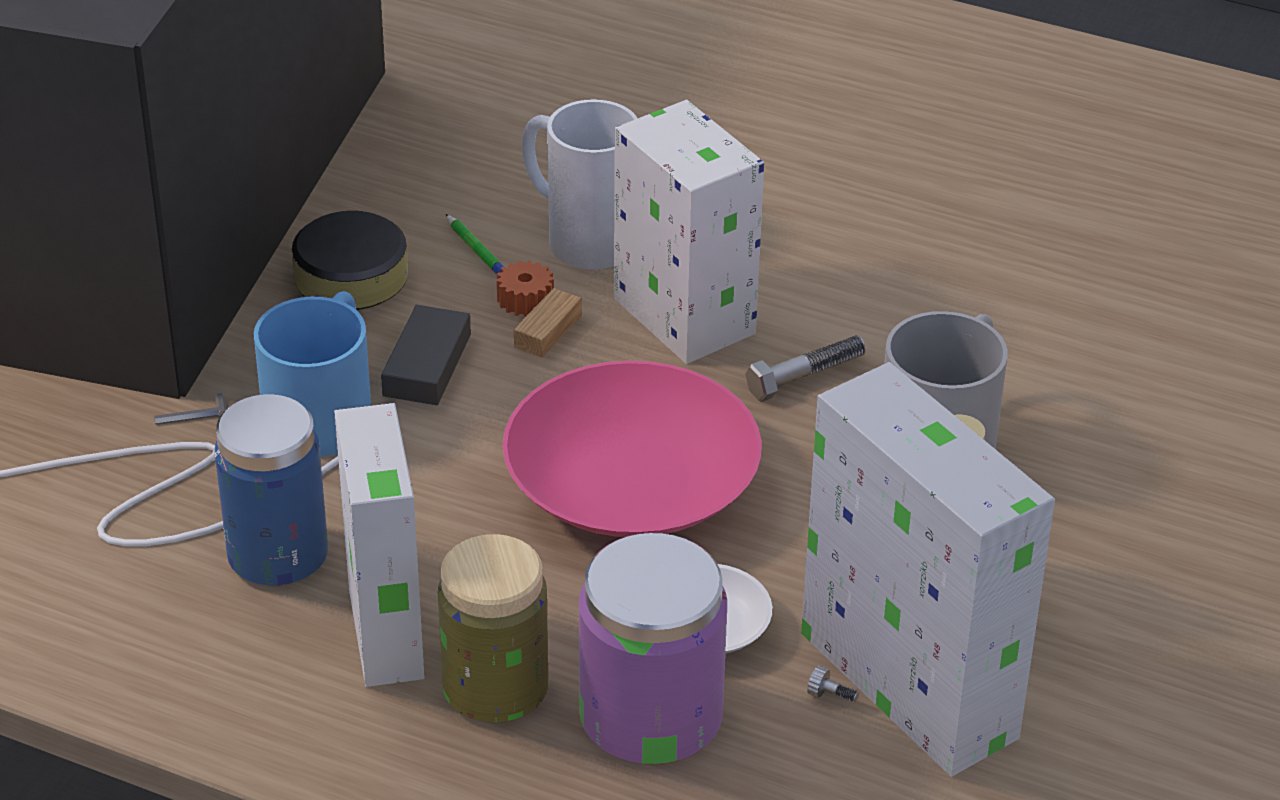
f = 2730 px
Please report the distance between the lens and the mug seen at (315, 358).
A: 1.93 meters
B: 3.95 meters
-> A: 1.93 meters
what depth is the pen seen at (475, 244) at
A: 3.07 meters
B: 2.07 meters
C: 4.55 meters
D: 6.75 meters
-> B: 2.07 meters
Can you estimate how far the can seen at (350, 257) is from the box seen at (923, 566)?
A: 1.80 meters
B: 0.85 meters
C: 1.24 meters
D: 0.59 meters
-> D: 0.59 meters
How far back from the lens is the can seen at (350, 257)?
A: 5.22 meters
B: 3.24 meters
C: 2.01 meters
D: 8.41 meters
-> C: 2.01 meters
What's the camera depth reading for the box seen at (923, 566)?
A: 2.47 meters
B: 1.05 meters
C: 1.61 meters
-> C: 1.61 meters
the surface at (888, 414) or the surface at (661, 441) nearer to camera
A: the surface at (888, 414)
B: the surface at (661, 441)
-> A: the surface at (888, 414)
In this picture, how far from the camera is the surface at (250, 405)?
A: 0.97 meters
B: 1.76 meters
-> B: 1.76 meters
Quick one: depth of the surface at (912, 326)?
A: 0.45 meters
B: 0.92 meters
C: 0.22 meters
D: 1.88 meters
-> D: 1.88 meters
